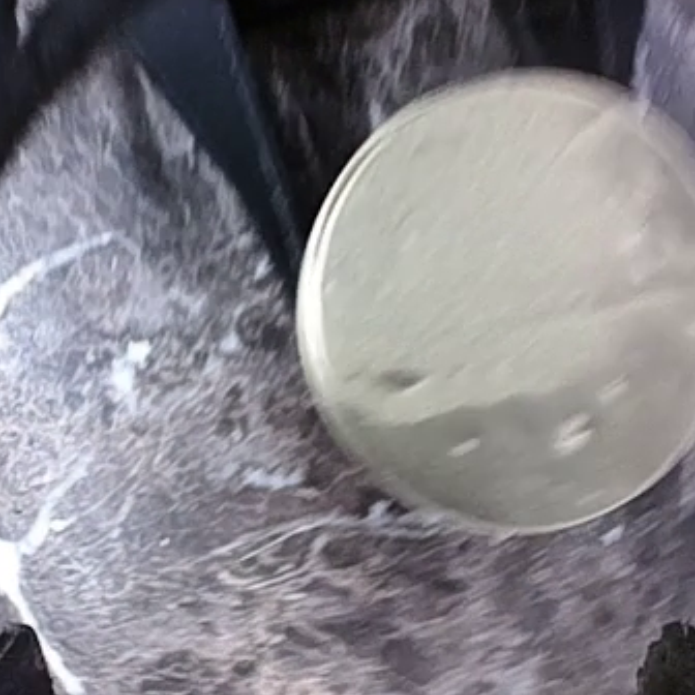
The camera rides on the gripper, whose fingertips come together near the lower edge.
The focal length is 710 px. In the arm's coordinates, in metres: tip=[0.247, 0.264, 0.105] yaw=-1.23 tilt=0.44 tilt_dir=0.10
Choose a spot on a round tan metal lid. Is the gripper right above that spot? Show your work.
Round tan metal lid: pixel (518, 315)
Spot straight below the gripper: (309, 501)
Offset right in the image: about 0.032 m
Offset up in the image: about 0.051 m
Image right, in the arm's axes = (cos(yaw), sin(yaw)) = (cos(-1.23), sin(-1.23)) = (0.334, -0.942)
Image up, in the arm's axes = (-sin(yaw), cos(yaw)) = (0.942, 0.334)
Move = offset right * image right + offset up * image up = 0.032 * (0.334, -0.942) + 0.051 * (0.942, 0.334) = (0.059, -0.013) m
Target = tip + move = (0.247, 0.264) + (0.059, -0.013) = (0.306, 0.251) m
Distance to move = sqrt(0.059^2 + (-0.013)^2) = 0.060 m
Lined up (within 0.02 m)? 0.060 >= 0.02, so no
